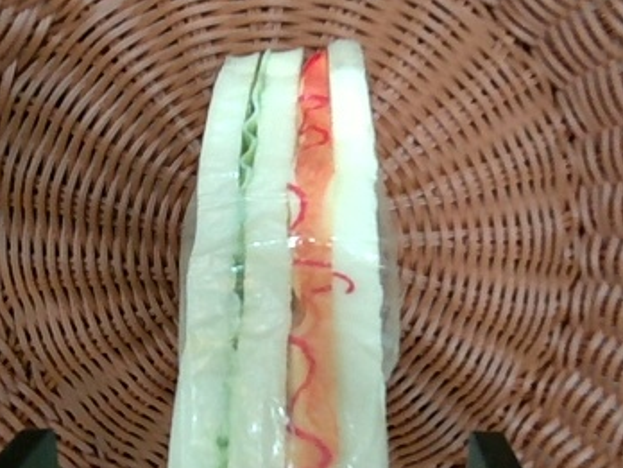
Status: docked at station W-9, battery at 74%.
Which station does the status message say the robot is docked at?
Station W-9
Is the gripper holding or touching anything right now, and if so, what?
Nothing
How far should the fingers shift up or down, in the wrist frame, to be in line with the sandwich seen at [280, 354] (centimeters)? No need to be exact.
2 centimetres up in the wrist view.
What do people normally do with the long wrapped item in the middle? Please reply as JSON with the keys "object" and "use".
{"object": "sandwich", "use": "eating as a snack or light meal"}
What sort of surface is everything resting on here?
It is resting on a brown woven wicker surface, like the inside of a basket.
